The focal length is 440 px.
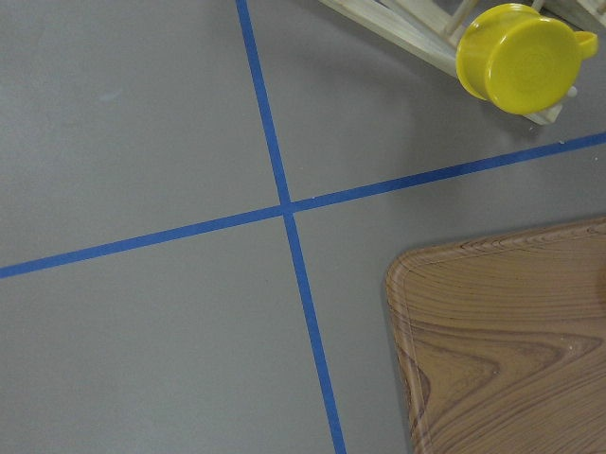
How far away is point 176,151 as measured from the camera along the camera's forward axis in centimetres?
43.2

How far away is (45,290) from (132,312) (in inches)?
3.48

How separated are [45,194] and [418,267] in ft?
1.213

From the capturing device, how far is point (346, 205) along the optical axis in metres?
0.426

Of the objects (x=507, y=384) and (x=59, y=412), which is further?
(x=59, y=412)

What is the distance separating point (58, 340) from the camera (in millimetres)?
428

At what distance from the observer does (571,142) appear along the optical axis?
0.421 metres

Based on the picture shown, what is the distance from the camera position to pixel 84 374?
1.397 feet

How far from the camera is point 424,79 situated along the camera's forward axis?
41.1cm

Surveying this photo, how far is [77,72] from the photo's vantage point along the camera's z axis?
0.436 m

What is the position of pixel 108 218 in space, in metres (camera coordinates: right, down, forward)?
(-0.191, -0.010, 0.432)

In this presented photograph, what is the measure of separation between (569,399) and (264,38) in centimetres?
44.1

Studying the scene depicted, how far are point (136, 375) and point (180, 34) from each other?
337 mm

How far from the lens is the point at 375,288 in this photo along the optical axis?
0.421 meters

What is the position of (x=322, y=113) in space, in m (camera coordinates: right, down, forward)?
(0.019, -0.112, 0.428)

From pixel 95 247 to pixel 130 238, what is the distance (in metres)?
0.035

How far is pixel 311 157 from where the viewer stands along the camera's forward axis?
42.9 centimetres

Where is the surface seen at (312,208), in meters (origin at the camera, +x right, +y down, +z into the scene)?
(0.010, -0.020, 0.427)

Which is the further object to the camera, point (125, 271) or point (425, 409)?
point (125, 271)

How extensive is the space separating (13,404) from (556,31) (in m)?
0.554

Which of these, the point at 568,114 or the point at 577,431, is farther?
the point at 568,114
